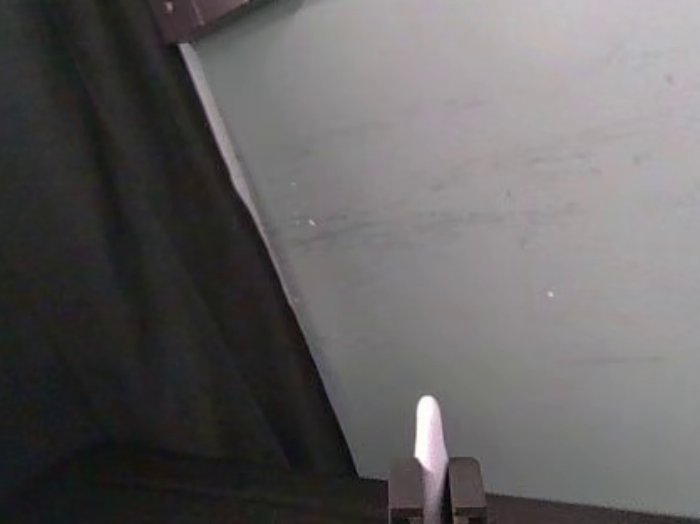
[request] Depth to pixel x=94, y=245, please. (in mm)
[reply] 902 mm
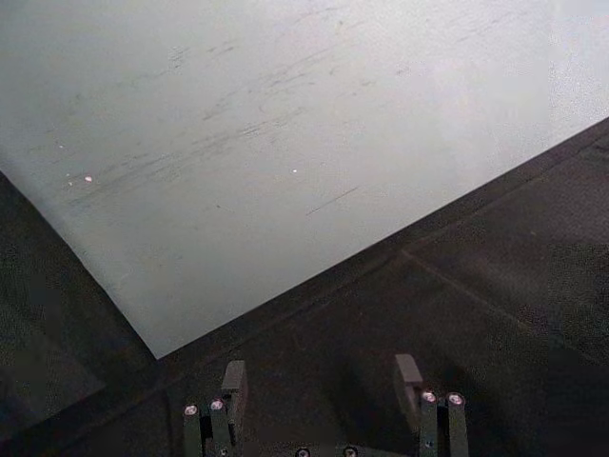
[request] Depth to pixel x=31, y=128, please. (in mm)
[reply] 552 mm
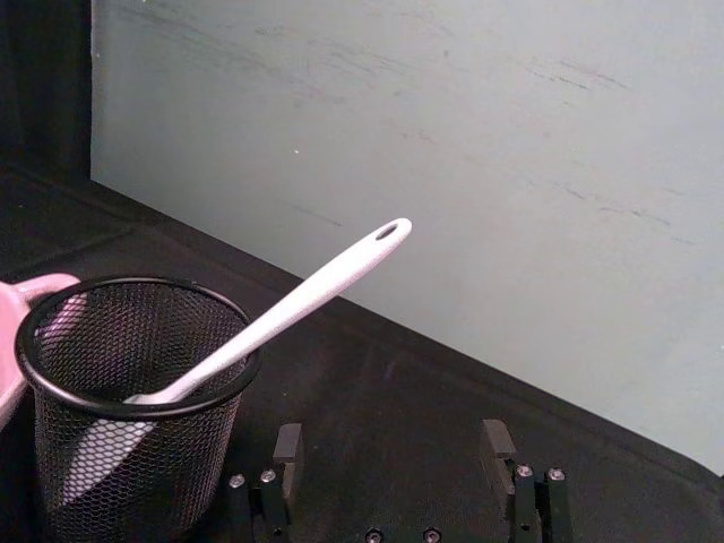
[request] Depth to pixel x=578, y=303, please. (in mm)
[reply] 683 mm
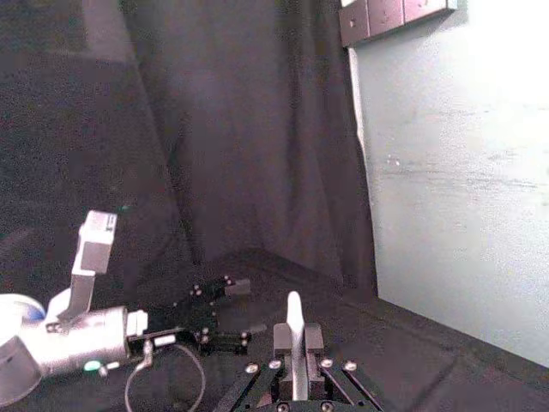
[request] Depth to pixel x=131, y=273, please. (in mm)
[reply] 784 mm
